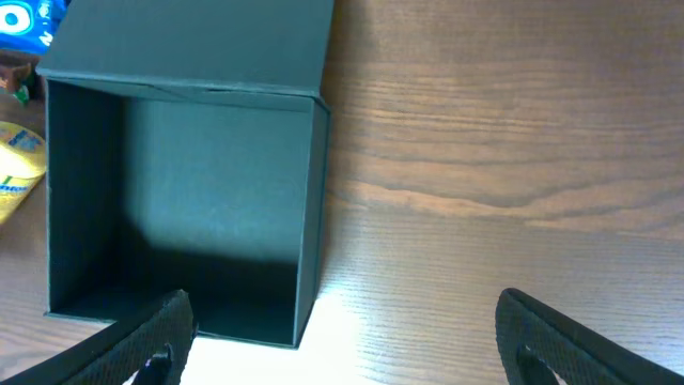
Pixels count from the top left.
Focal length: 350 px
In this image, the depth of the point at (167, 243) is roughly 0.332 m.
The camera sees the point at (144, 199) at a depth of 0.329 m.
The straight-line distance between the point at (535, 24) and the point at (144, 199) is 0.381 m.
The distance from the camera to the point at (535, 24) comes out to 0.285 m.
Straight-line distance, the point at (626, 87) to the point at (408, 273): 0.240 m.
The estimated distance from the point at (167, 243) to the point at (445, 25) is 0.321 m.
